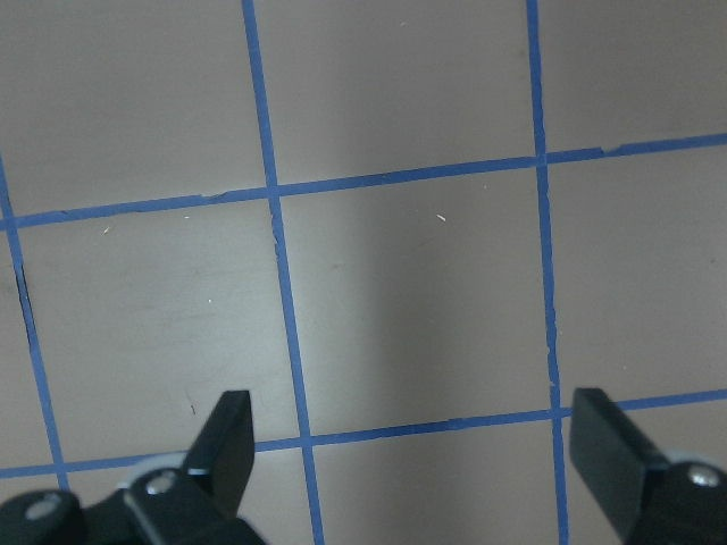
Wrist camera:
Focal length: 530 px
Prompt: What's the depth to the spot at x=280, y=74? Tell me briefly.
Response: The range from the camera to the spot at x=280, y=74 is 0.463 m.

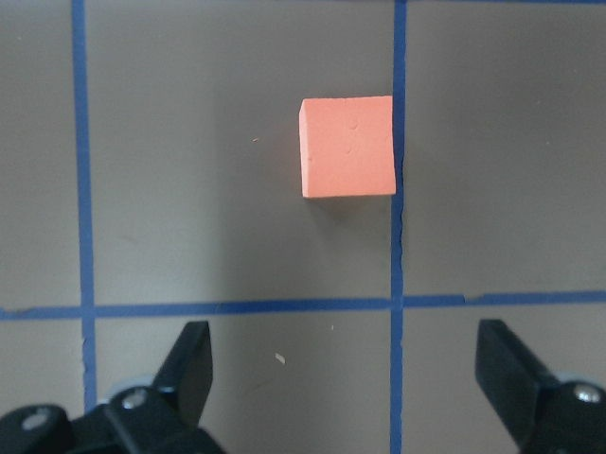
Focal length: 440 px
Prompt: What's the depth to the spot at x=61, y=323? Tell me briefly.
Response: The range from the camera to the spot at x=61, y=323 is 0.344 m.

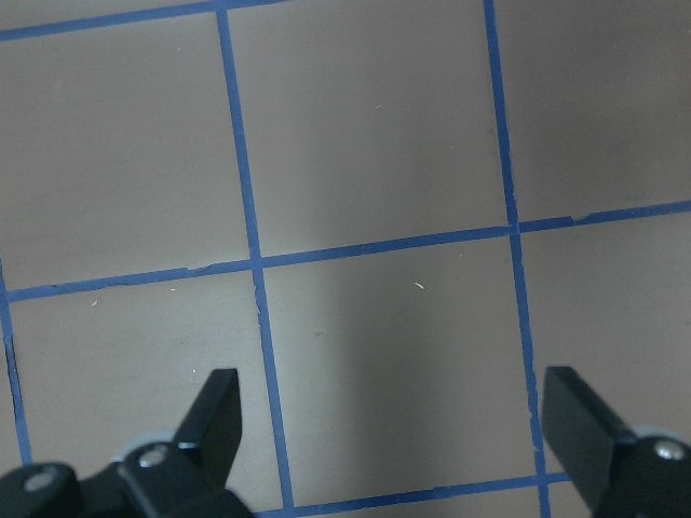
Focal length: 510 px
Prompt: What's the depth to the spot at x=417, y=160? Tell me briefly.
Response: The range from the camera to the spot at x=417, y=160 is 0.468 m.

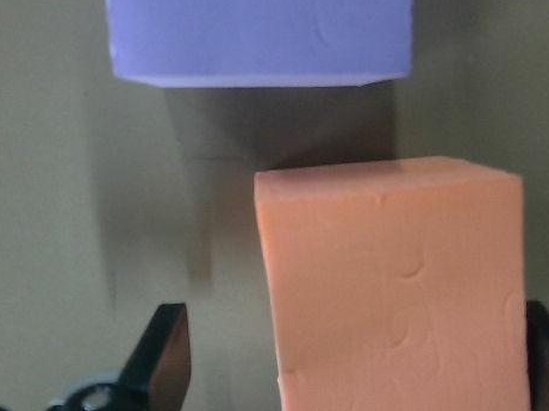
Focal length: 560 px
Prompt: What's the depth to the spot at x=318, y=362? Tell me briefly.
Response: The range from the camera to the spot at x=318, y=362 is 0.126 m.

